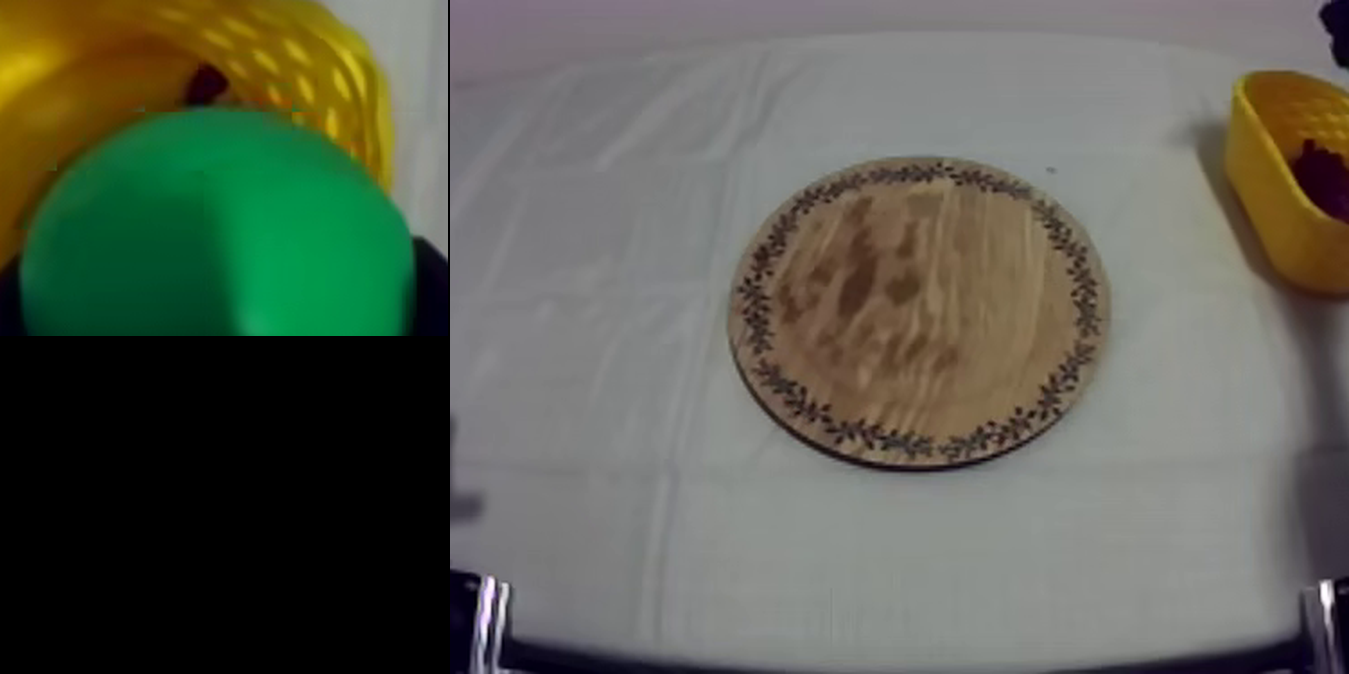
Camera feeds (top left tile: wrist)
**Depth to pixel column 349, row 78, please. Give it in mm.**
about 249 millimetres

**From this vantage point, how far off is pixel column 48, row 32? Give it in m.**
about 0.263 metres

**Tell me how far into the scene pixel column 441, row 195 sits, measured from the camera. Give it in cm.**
about 35.3 centimetres

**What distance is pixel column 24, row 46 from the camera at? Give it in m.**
about 0.266 metres

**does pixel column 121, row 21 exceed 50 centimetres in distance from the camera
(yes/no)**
no

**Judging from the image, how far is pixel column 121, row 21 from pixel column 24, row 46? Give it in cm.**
about 4.0 centimetres

